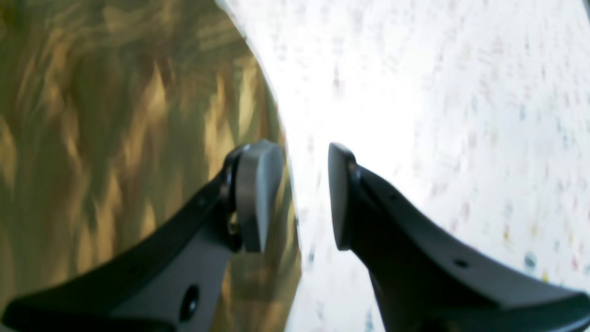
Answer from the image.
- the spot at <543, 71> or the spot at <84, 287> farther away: The spot at <543, 71>.
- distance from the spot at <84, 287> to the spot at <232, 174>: 4.9 cm.
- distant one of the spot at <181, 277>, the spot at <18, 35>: The spot at <18, 35>.
